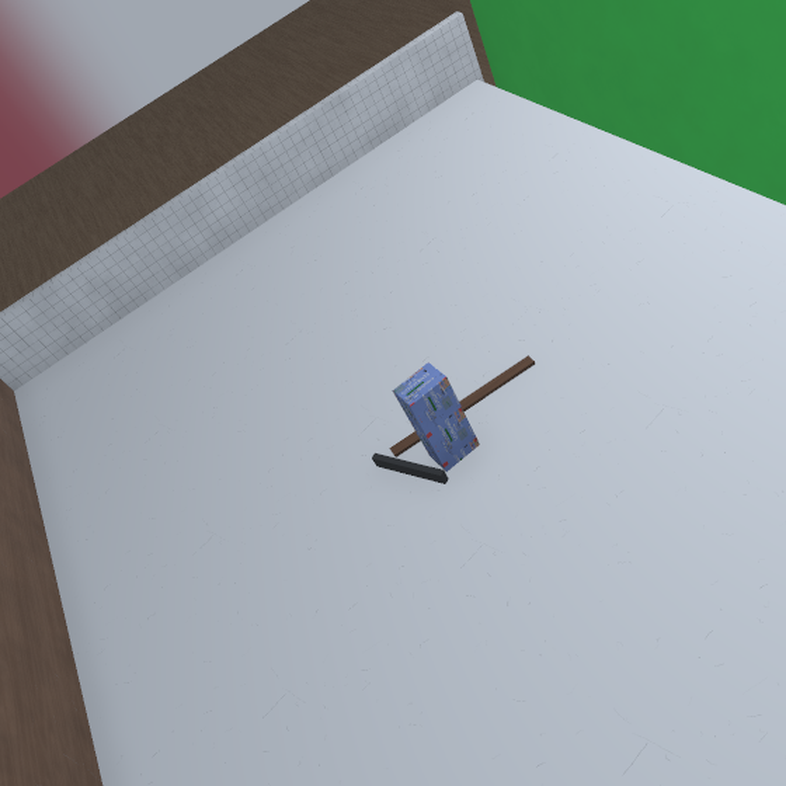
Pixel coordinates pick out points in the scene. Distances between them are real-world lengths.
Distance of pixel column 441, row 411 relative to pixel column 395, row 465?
10.6 centimeters
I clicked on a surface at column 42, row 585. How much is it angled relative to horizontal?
90 deg
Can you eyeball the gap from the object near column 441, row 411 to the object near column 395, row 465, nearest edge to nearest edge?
0.7 centimeters
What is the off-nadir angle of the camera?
47 deg
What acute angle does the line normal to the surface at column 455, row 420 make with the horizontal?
0 deg
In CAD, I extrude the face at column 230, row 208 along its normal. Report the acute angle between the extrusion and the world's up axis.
90 deg
